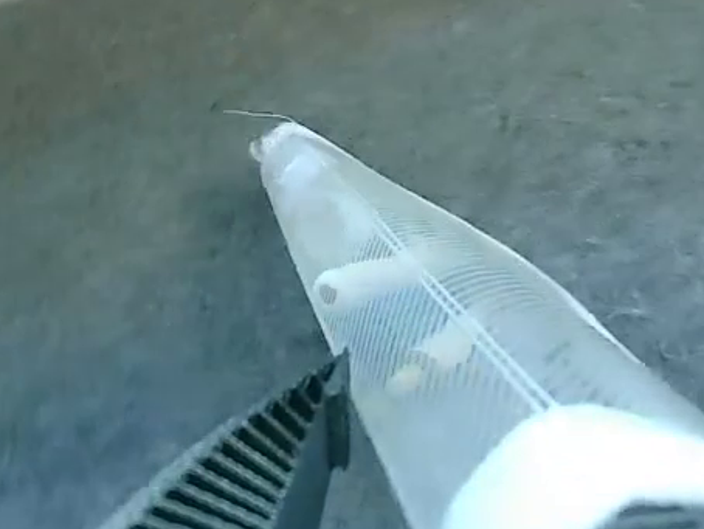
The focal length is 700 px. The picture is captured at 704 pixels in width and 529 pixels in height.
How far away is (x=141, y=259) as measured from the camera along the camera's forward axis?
0.333 m

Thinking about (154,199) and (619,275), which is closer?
(619,275)

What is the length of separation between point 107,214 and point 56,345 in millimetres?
68

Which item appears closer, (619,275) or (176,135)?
(619,275)

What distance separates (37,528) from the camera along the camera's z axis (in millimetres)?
287

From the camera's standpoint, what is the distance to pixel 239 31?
0.386 meters

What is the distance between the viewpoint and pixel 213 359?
0.305m

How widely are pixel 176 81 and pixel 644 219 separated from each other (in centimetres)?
24.7

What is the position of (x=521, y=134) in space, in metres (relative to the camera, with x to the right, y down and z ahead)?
(0.080, -0.061, 0.327)

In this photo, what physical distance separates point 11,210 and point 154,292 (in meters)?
0.097

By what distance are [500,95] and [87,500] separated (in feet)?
0.842

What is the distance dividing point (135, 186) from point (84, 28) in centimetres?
12.2

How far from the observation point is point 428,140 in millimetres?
335

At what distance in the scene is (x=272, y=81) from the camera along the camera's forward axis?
0.367 m

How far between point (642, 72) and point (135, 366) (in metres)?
0.270

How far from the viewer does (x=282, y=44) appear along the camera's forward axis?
1.237 ft

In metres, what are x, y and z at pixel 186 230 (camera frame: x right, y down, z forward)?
(-0.079, -0.016, 0.336)

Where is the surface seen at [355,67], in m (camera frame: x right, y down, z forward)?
(0.002, -0.101, 0.361)

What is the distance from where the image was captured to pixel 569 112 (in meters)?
0.328

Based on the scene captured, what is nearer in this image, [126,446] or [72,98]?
[126,446]

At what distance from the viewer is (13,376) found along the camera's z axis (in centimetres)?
31.8
